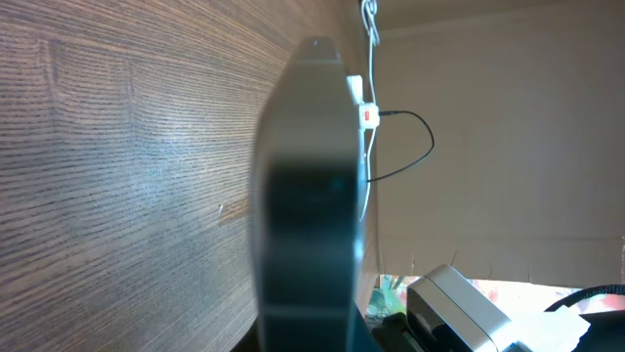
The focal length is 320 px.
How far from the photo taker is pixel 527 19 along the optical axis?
827mm

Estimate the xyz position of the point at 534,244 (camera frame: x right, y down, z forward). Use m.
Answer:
(0.604, 0.184, 0.856)

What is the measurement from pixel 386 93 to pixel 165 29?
0.844 m

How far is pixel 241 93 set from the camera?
0.257 meters

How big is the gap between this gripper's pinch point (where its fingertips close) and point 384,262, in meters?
0.957

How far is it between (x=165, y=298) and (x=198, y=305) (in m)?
0.032

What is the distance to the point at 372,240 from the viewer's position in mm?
932

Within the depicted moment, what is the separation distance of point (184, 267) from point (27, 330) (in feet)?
0.267

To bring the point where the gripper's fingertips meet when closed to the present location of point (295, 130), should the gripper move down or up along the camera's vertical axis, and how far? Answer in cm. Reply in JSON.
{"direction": "up", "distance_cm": 4.1}

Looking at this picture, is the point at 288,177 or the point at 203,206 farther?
the point at 203,206

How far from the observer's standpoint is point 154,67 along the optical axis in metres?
0.173

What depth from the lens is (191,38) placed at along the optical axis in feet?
0.660

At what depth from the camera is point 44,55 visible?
0.122m

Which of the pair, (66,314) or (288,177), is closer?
(288,177)

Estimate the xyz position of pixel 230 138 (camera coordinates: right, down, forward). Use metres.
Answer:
(-0.063, -0.030, 0.243)

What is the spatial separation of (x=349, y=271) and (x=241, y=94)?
0.756 ft

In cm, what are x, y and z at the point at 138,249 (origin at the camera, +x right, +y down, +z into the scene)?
(-9.0, 3.7, 16.1)

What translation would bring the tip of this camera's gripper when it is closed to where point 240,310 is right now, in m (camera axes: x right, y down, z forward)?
(-0.015, -0.005, -0.026)

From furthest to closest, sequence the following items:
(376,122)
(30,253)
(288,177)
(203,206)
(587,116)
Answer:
(587,116) > (376,122) > (203,206) > (30,253) > (288,177)

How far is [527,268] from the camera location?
0.868 metres

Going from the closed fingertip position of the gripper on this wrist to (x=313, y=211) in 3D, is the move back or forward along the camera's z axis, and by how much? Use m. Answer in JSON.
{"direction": "back", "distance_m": 0.046}

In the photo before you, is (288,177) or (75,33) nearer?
(288,177)

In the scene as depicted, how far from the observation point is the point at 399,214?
3.163 ft

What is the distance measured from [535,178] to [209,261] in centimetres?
91.2

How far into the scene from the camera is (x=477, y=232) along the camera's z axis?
0.897 m

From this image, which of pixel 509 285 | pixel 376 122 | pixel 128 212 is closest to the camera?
pixel 128 212

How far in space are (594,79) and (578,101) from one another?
59 mm
